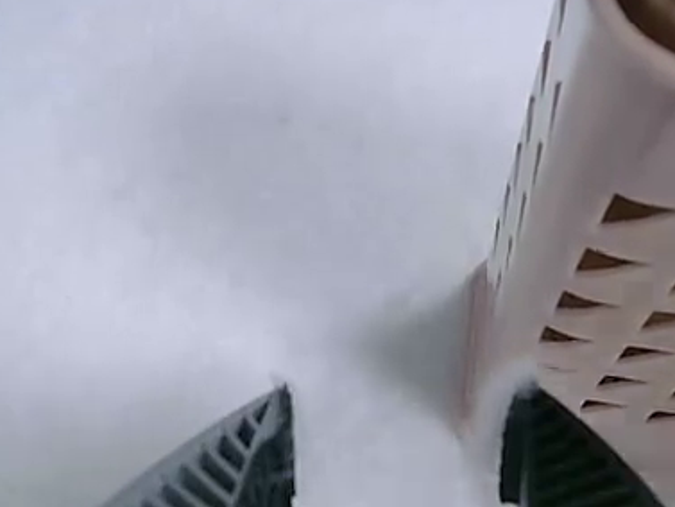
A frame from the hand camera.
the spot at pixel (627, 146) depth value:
111 mm
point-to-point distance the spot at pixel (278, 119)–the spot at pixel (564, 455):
212 mm
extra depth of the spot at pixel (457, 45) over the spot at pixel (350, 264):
52 mm
